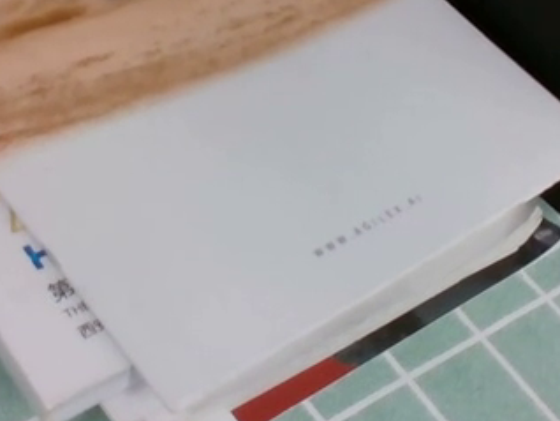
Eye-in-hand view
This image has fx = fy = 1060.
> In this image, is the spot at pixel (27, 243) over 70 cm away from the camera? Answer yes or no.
No
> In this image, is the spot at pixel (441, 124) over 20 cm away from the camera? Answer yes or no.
Yes
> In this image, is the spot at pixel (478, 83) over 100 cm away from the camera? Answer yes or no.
No
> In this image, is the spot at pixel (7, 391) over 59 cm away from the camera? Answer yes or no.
No
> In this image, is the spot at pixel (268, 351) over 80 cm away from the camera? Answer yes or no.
No
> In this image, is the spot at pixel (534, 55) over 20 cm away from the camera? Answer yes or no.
Yes
